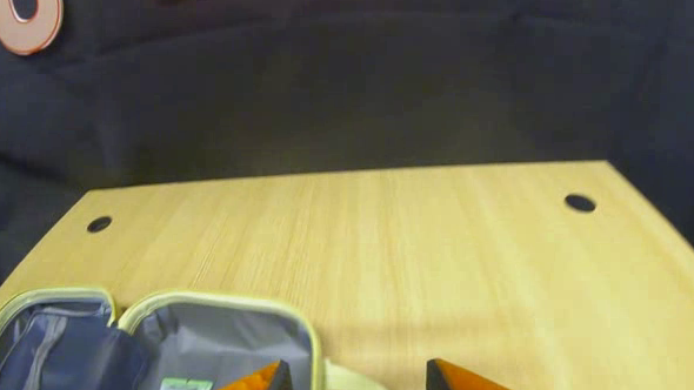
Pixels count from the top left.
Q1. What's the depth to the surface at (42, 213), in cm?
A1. Approximately 69.6 centimetres

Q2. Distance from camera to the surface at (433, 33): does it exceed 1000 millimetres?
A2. No

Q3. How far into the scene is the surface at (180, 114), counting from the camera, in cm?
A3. Approximately 56.9 centimetres

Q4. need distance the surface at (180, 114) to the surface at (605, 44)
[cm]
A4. Approximately 69.0 centimetres

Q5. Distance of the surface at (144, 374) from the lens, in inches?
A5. Approximately 11.6 inches

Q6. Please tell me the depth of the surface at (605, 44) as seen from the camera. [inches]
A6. Approximately 17.1 inches

